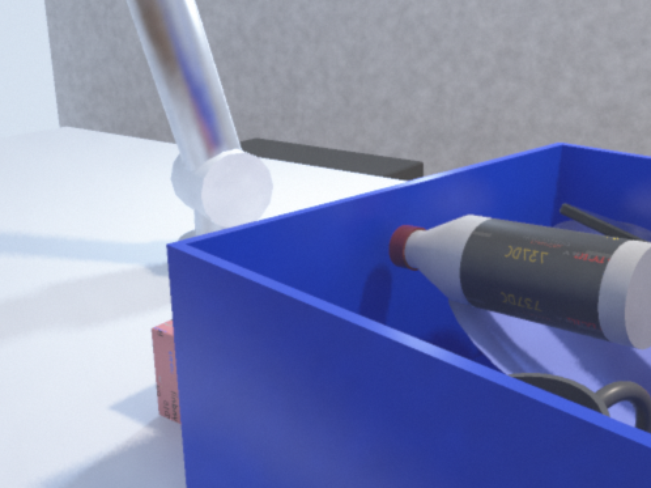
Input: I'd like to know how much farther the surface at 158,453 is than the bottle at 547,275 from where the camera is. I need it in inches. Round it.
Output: ~5 inches.
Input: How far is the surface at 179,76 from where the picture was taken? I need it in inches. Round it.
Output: ~31 inches.
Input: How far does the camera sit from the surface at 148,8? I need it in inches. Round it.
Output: ~30 inches.
